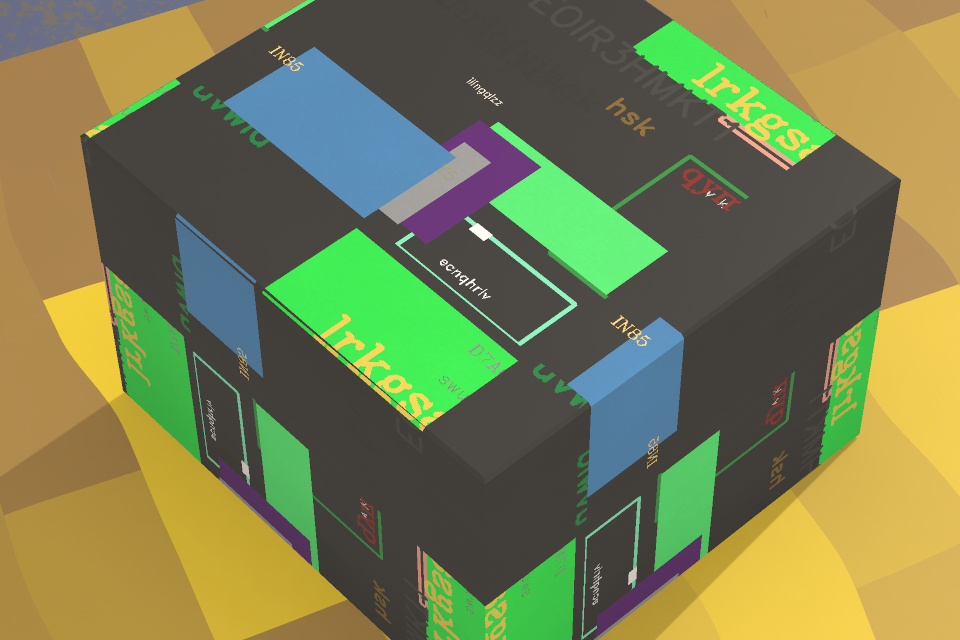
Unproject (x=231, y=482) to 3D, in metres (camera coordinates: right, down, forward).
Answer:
(-0.056, 0.036, 0.597)

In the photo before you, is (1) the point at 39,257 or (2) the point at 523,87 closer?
(2) the point at 523,87

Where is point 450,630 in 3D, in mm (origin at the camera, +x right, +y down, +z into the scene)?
(-6, 64, 545)

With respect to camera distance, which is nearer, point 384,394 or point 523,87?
point 384,394

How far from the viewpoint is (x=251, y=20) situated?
2.308 ft

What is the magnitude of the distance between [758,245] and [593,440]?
54 mm

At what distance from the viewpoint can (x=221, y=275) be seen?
0.54 m

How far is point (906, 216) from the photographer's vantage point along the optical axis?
656mm

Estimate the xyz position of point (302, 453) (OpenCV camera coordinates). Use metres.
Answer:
(-0.037, 0.028, 0.555)

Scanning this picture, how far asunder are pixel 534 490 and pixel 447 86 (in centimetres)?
9.9

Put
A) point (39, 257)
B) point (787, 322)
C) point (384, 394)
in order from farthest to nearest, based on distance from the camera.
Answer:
point (39, 257) → point (787, 322) → point (384, 394)

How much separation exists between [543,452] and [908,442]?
0.14 m

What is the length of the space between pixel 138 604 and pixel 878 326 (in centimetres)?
18.7

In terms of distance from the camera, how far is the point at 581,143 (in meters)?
0.55

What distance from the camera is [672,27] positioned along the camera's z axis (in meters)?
0.58

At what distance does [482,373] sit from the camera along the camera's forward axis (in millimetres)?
512

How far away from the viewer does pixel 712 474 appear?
0.56m

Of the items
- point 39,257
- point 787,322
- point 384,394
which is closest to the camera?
point 384,394

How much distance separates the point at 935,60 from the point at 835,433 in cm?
13.7

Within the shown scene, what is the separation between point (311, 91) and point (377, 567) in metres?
0.10

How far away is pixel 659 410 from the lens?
0.53m

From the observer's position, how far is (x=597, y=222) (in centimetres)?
53.8

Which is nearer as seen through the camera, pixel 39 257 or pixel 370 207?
pixel 370 207
